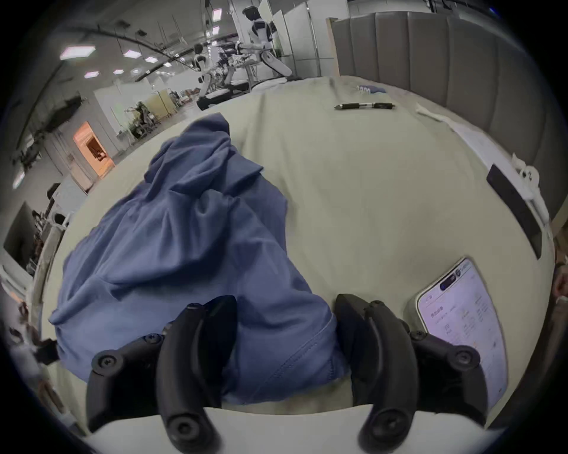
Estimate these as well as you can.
<question>Depth reading at the spot at pixel <383, 147>?</question>
<answer>16.3 cm</answer>
<question>need distance the spot at pixel <270, 112> to the spot at pixel <330, 147></question>
<answer>18.6 cm</answer>
<question>Distance between the spot at pixel <240, 86> and the spot at pixel <430, 188> please</question>
<answer>487.2 cm</answer>
<question>distance from camera to the spot at pixel <287, 91>?</question>
<answer>40.5 cm</answer>
<question>What's the camera depth reading for the spot at pixel <389, 113>?</question>
<answer>23.4 cm</answer>
